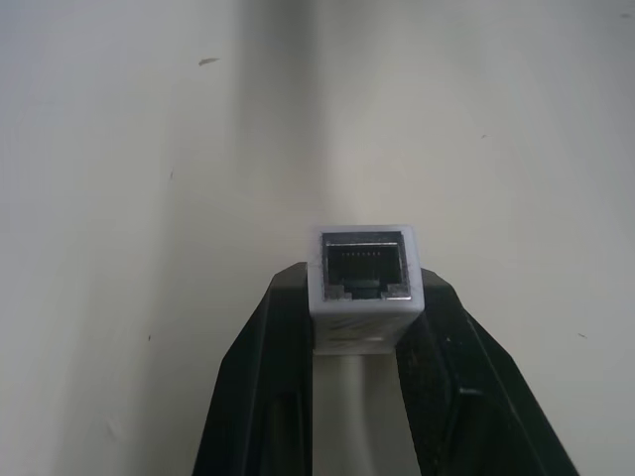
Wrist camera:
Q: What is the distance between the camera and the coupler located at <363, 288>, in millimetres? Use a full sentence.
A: The coupler located at <363, 288> appears at a camera distance of 72 mm.
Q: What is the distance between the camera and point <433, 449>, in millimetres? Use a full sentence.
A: Point <433, 449> appears at a camera distance of 66 mm.
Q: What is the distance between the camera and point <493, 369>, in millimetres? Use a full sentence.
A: Point <493, 369> appears at a camera distance of 62 mm.
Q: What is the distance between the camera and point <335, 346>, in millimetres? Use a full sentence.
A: Point <335, 346> appears at a camera distance of 87 mm.
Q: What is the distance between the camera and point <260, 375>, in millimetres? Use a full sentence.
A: Point <260, 375> appears at a camera distance of 61 mm.
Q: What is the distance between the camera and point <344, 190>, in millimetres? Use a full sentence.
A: Point <344, 190> appears at a camera distance of 119 mm.
